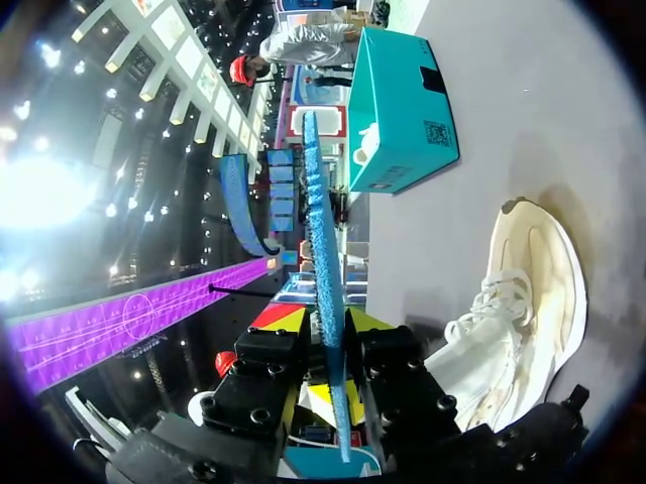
the depth at the spot at [198, 265]? [meters]
about 5.75 metres
Is the spot at [471, 375] further back in the scene than the spot at [193, 278]? Write 1 for yes and 0 for no.
0
The spot at [215, 198] from the spot at [457, 321], distance? [meters]
about 7.48 metres
The spot at [471, 375] is how far from the spot at [173, 93]? [meters]
about 6.92 metres
Distance of the spot at [215, 198] from the lens? [meters]
about 6.43 metres
Given the spot at [184, 359] and the spot at [173, 93], return the one farther from the camera.
the spot at [184, 359]
How far away from the viewer does the spot at [457, 321] sit? [meters]
about 0.14 metres
